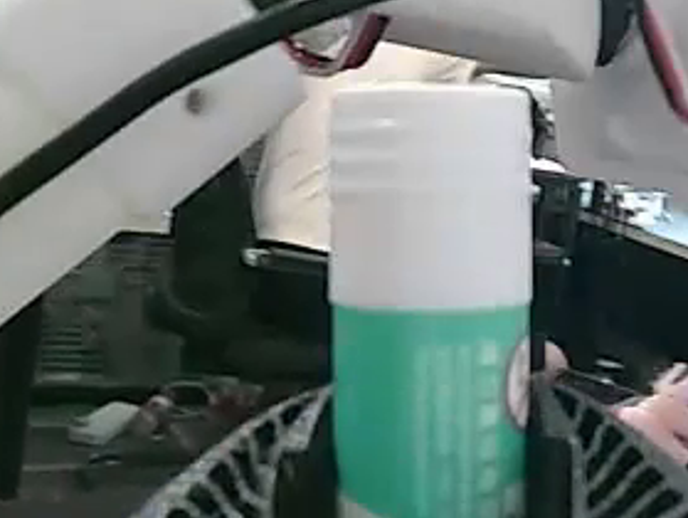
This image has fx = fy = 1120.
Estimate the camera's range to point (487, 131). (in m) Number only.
0.122
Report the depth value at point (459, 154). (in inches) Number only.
4.7
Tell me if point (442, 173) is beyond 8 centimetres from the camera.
Yes.
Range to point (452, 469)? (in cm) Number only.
12.3
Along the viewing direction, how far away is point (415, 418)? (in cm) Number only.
12.3
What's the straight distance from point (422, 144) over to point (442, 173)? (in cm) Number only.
0.4
